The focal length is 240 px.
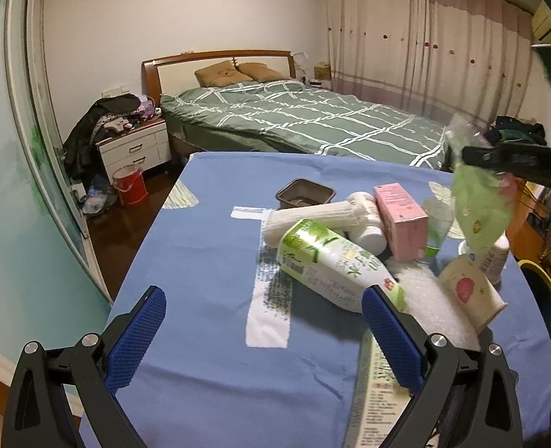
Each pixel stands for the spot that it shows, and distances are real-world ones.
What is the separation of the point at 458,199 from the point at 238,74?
2.404 metres

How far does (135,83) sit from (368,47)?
2782 millimetres

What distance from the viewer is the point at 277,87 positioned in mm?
2061

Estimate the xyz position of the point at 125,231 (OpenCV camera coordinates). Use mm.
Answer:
(-1001, 52, 1393)

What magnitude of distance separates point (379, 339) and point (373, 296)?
20 mm

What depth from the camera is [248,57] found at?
2184mm

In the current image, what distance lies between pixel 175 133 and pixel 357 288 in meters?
1.857

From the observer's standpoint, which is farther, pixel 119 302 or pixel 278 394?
pixel 119 302

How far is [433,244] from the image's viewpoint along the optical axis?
25.4cm

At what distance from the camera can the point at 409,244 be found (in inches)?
8.55

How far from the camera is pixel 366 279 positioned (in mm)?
194

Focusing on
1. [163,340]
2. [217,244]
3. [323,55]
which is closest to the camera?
[163,340]

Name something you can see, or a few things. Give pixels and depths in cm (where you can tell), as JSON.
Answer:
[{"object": "table", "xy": [204, 278], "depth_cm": 24.9}, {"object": "pink carton", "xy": [399, 215], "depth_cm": 22.3}, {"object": "red bucket", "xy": [130, 184], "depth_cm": 149.6}, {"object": "green bed", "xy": [301, 121], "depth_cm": 130.2}, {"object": "nightstand", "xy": [133, 149], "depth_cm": 154.3}, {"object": "strawberry packet", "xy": [470, 290]}]

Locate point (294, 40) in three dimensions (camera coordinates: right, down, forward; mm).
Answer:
(285, -2401, 2475)

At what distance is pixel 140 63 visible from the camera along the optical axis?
1.519 metres

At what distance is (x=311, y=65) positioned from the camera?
115.09 inches

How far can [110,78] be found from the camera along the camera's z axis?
1405 mm

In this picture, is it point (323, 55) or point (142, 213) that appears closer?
point (142, 213)
